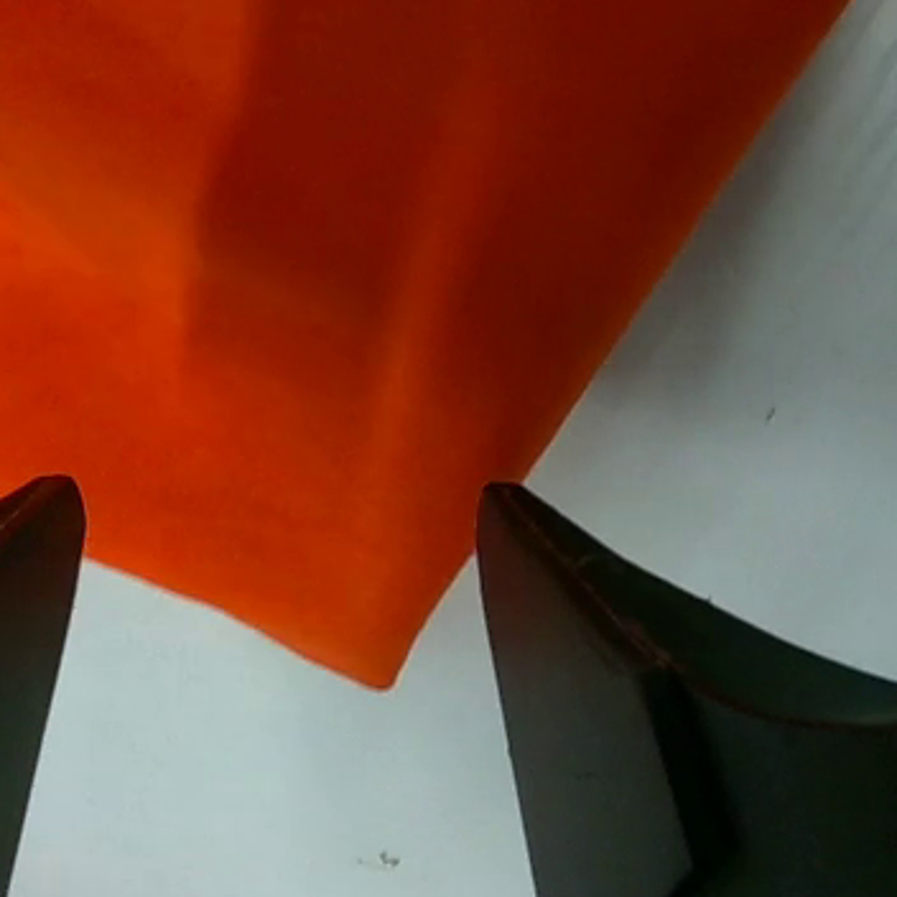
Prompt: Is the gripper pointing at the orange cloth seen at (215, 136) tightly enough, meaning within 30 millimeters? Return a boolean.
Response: False

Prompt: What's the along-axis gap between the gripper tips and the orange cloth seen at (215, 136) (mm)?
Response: 30 millimeters.

